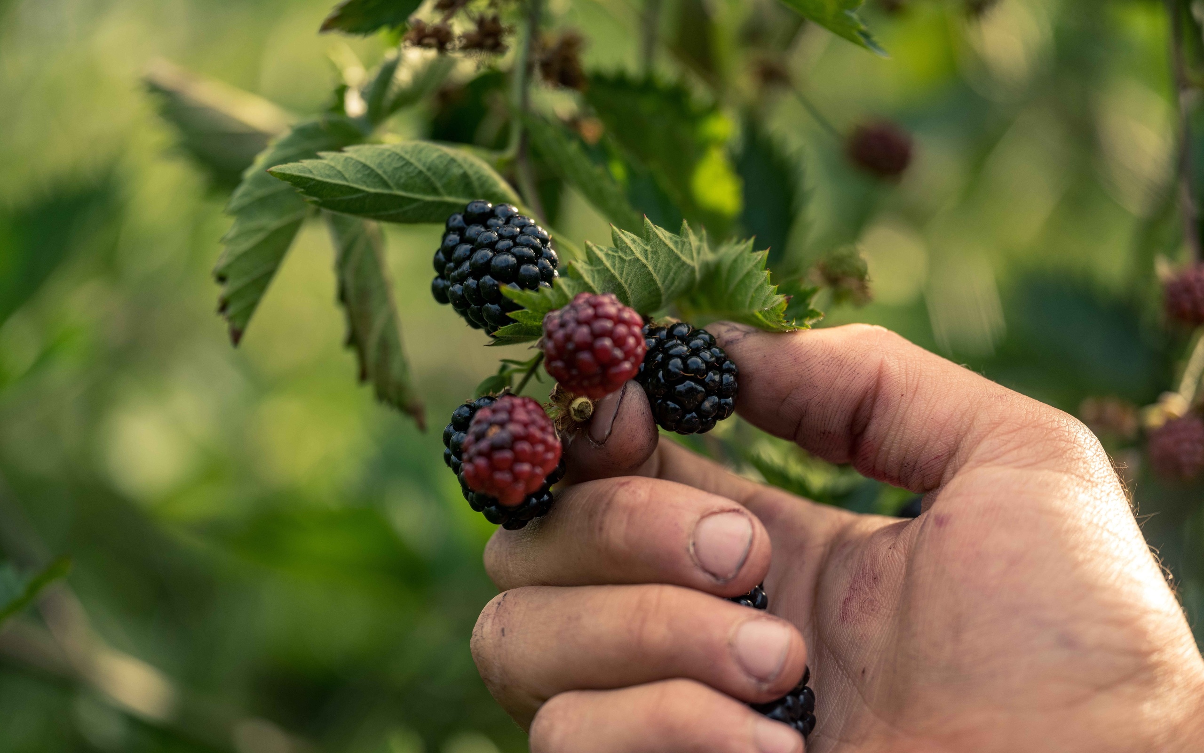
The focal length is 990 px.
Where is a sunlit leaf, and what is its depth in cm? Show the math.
Position in the image: (398, 182)
Opposite edges: (272, 172), (513, 189)
Size in the image = sqrt((513 - 272)^2 + (189 - 172)^2) = 242 px
Real size ≈ 4.7 cm
Depth = focal length * real size / size in the image = 990 * 4.7 / 242 = 19.2 cm
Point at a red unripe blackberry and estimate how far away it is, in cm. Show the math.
Position in the image: (510, 450)
Opposite edges: (494, 497), (527, 398)
Size in the image = sqrt((527 - 494)^2 + (497 - 398)^2) = 104 px
Real size ≈ 1.7 cm
Depth = focal length * real size / size in the image = 990 * 1.7 / 104 = 16.2 cm
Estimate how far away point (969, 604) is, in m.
0.186
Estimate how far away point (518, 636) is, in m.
0.194
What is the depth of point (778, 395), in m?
0.208
